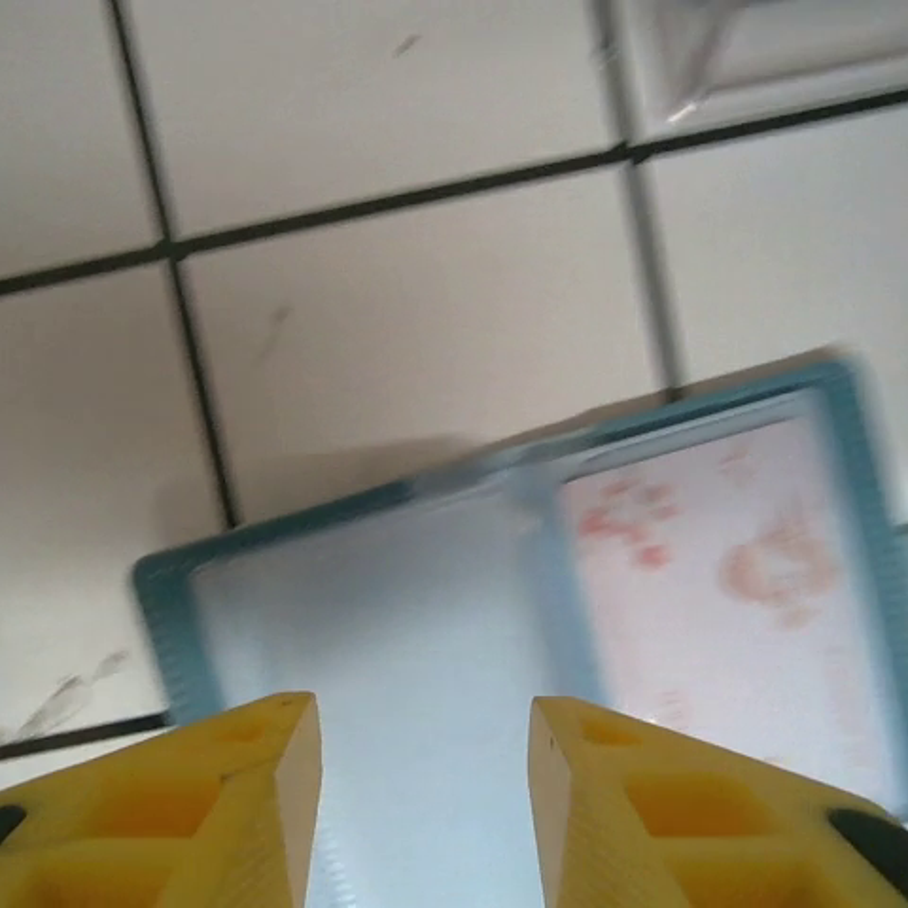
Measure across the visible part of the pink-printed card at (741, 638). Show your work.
Actual size: about 5.8 cm
Edge pixels: (604, 676), (863, 605)
Apparent size = sqrt((863 - 604)^2 + (676 - 605)^2) = 269 px
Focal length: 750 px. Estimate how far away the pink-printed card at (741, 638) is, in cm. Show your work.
Depth = focal length * actual size / apparent size = 750 * 5.8 / 269 = 16.2 cm
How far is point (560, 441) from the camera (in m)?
0.162
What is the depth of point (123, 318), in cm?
16.0
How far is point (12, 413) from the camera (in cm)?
16.2
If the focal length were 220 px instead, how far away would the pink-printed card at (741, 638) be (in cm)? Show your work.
Depth = focal length * actual size / apparent size = 220 * 5.8 / 269 = 4.7 cm
